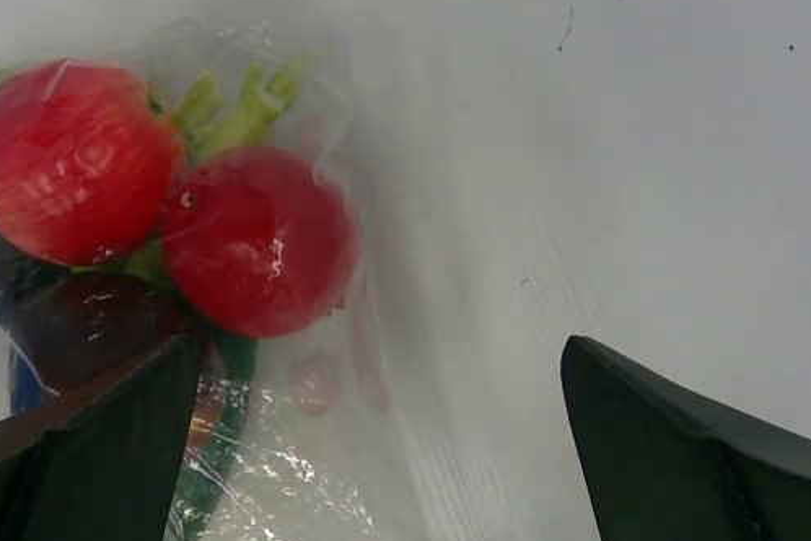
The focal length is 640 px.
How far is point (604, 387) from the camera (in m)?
0.124
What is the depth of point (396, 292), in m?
0.329
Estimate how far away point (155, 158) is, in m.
0.240
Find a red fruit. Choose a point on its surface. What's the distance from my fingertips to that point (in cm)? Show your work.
Where the fingertips would meet: pixel (378, 354), depth ≈ 14.9 cm
Red fruit: pixel (74, 158), depth ≈ 22.5 cm
Forward = object depth − fingertip depth = 22.5 − 14.9 = 7.6 cm
Right of the fingertips ≈ -10.9 cm
Down from the fingertips ≈ -5.9 cm
Distance = √(forward² + right² + down²) = √(7.6² + (-10.9)² + (-5.9)²) = 14.5 cm
